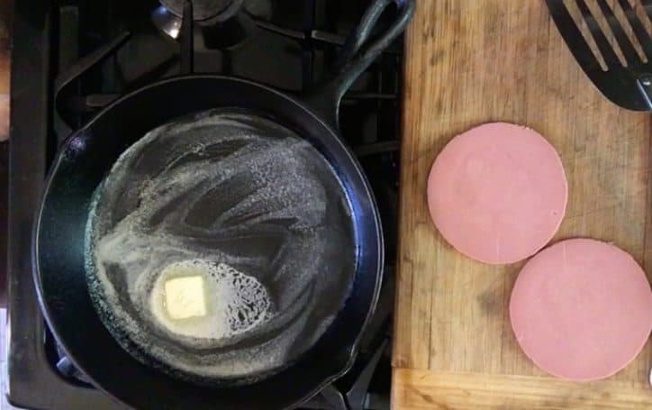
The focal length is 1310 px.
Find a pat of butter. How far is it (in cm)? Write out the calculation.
Location: (185, 297)
Edge pixels: (184, 277), (186, 318)
Span in the image = sqrt((186 - 184)**2 + (318 - 277)**2) = 41 px
True span ~ 3.3 cm
Distance from the camera = focal length * true span / span in the image = 1310 * 3.3 / 41 = 105.4 cm
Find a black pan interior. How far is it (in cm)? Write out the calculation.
Location: (227, 233)
Edge pixels: (184, 377), (259, 117)
Span in the image = sqrt((259 - 184)**2 + (377 - 117)**2) = 271 px
True span ~ 21.4 cm
Distance from the camera = focal length * true span / span in the image = 1310 * 21.4 / 271 = 103.4 cm
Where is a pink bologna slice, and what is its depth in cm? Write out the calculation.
Location: (498, 193)
Edge pixels: (466, 254), (530, 130)
Span in the image = sqrt((530 - 466)**2 + (254 - 130)**2) = 140 px
True span ~ 10.4 cm
Distance from the camera = focal length * true span / span in the image = 1310 * 10.4 / 140 = 97.3 cm
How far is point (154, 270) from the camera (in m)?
1.04
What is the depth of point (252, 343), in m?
1.03
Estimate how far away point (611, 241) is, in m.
0.97
